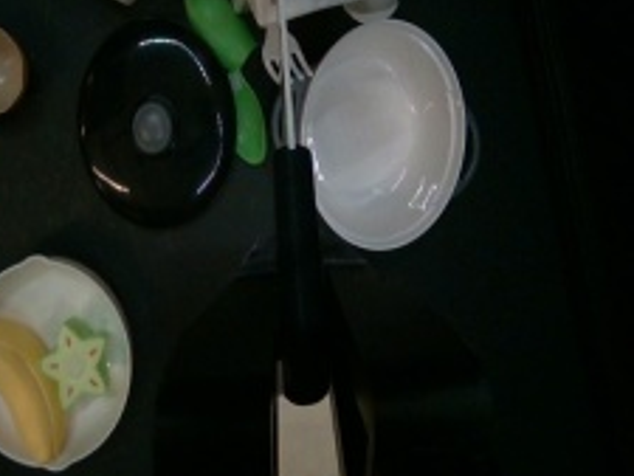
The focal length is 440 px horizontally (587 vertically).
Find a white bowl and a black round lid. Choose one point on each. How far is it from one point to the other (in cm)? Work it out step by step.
White bowl: at (384, 116), depth ≈ 34.0 cm
Black round lid: at (156, 119), depth ≈ 29.2 cm
Gap in the image plane ≈ 16.3 cm
Depth gap = 34.0 - 29.2 = 4.8 cm
Total distance = √(gap in the image plane² + depth gap²) = √(16.3² + 4.8²) = 17.0 cm
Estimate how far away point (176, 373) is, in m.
0.075
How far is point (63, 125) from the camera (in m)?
0.311
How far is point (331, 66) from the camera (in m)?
0.309
